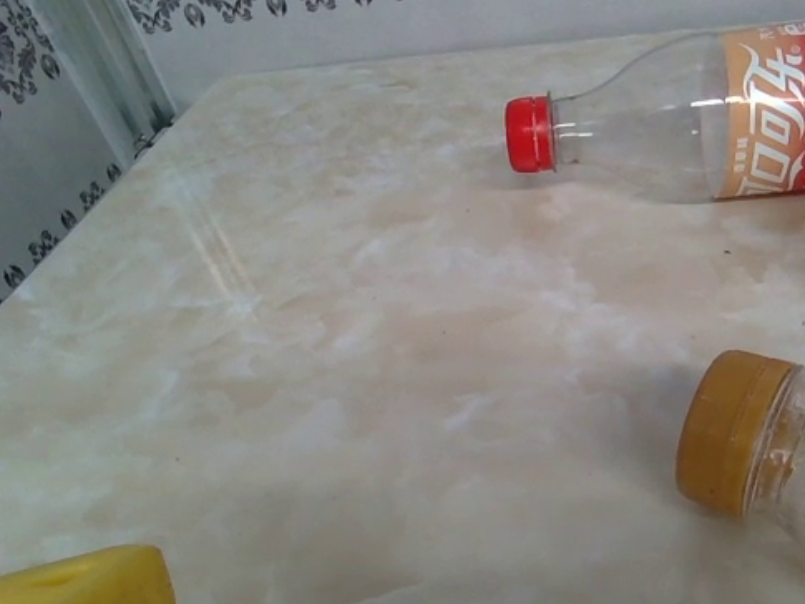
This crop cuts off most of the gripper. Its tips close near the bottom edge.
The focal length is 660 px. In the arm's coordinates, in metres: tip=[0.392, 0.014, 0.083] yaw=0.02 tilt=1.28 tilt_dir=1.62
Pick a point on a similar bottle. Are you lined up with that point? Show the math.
Similar bottle: at (716, 115)
Where the gripper would land if lowered straight down: below the picture
Gap right in the picture ≈ 0.080 m
Gap up in the picture ≈ 0.186 m
Picture right, in the arm's axes = (cos(yaw), sin(yaw)) = (cos(0.02), sin(0.02)) = (1.000, 0.020)
Picture up, in the arm's axes = (-sin(yaw), cos(yaw)) = (-0.020, 1.000)
Move = gap right * picture right + gap up * picture up = 0.080 * (1.000, 0.020) + 0.186 * (-0.020, 1.000) = (0.076, 0.188) m
Target = tip + move = (0.392, 0.014) + (0.076, 0.188) = (0.468, 0.202) m
Distance to move = sqrt(0.076^2 + 0.188^2) = 0.203 m
Lined up (within 0.02 m)? 0.203 >= 0.02, so no
